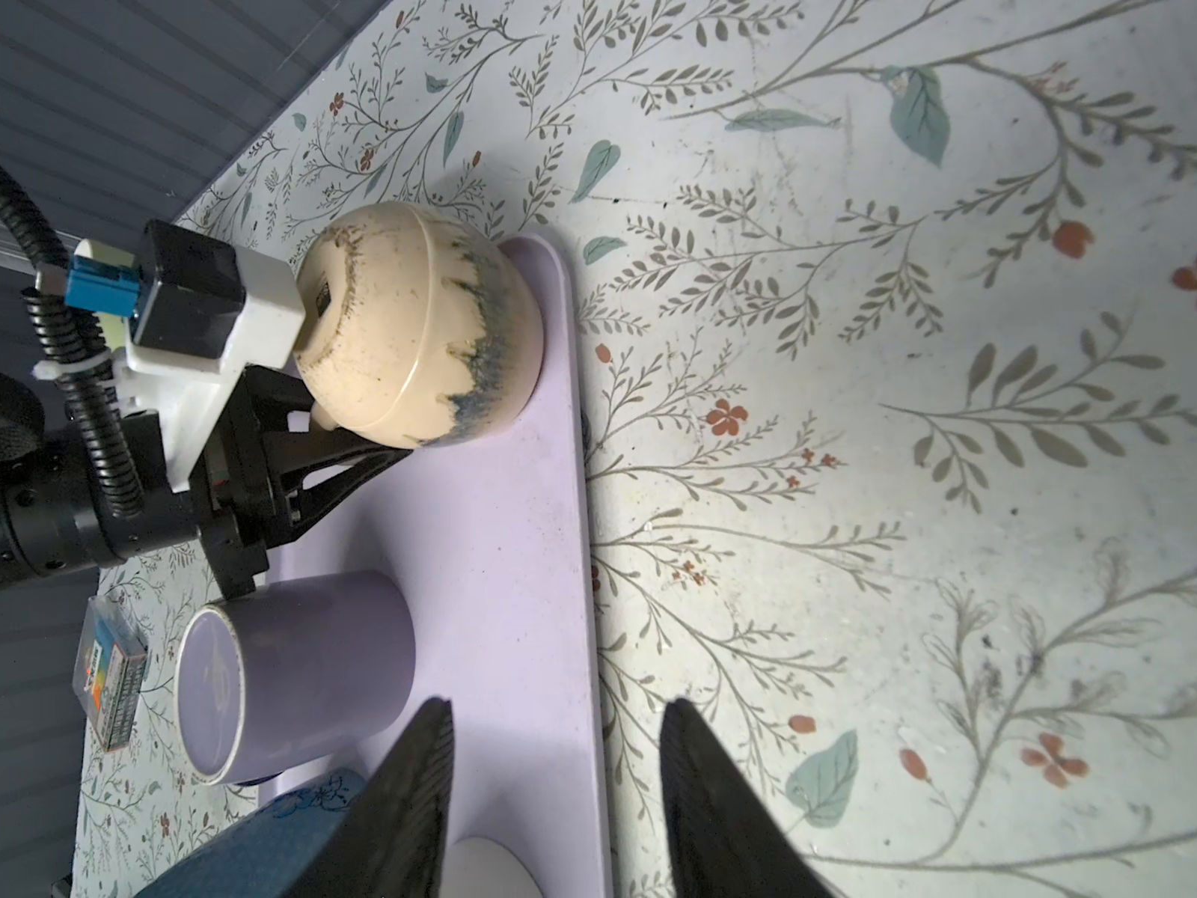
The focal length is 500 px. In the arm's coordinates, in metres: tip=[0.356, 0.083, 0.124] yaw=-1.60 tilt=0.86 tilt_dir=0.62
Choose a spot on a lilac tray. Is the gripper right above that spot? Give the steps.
Lilac tray: pixel (471, 518)
Spot straight below the gripper: (728, 631)
Error right in the image ≈ -0.129 m
Error up in the image ≈ 0.041 m
Image right, in the arm's axes = (cos(yaw), sin(yaw)) = (cos(-1.60), sin(-1.60)) = (-0.029, -1.000)
Image up, in the arm's axes = (-sin(yaw), cos(yaw)) = (1.000, -0.029)
Move = error right × image right + error up × image up = -0.129 × (-0.029, -1.000) + 0.041 × (1.000, -0.029) = (0.045, 0.128) m
Goal = tip + move = (0.356, 0.083) + (0.045, 0.128) = (0.401, 0.211) m
Distance to move = √(0.045² + 0.128²) = 0.136 m
Lined up (within 0.02 m)? 0.136 ≥ 0.02, so no
